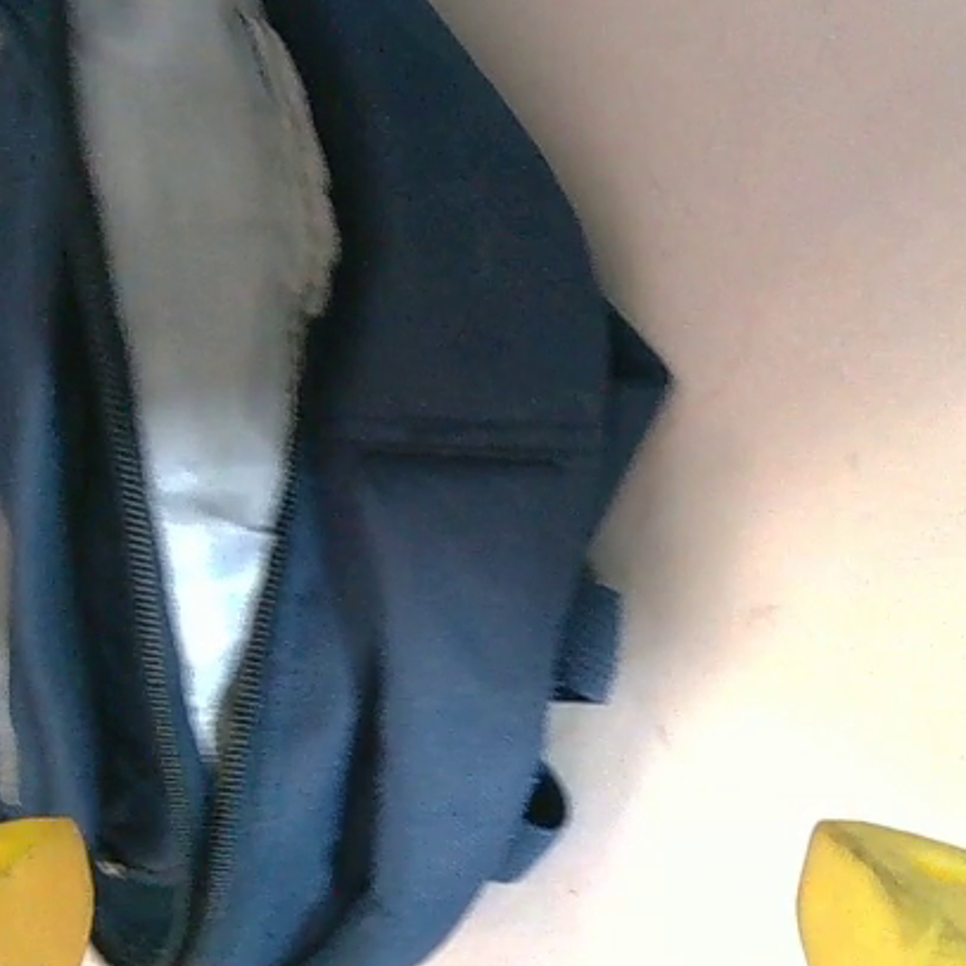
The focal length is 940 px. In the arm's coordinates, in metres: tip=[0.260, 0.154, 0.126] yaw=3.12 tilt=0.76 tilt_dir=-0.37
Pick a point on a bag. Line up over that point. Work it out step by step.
Bag: at (437, 442)
Going straight down, the gripper lands at: (848, 615)
Offset right in the image: about -0.060 m
Offset up in the image: about 0.032 m
Image right, in the arm's axes = (cos(yaw), sin(yaw)) = (cos(3.12), sin(3.12)) = (-1.000, 0.022)
Image up, in the arm's axes = (-sin(yaw), cos(yaw)) = (-0.022, -1.000)
Move = offset right * image right + offset up * image up = -0.060 * (-1.000, 0.022) + 0.032 * (-0.022, -1.000) = (0.059, -0.033) m
Target = tip + move = (0.260, 0.154) + (0.059, -0.033) = (0.319, 0.121) m
Distance to move = sqrt(0.059^2 + (-0.033)^2) = 0.068 m
Lined up to begin with (within 0.02 m)? 0.068 >= 0.02, so no
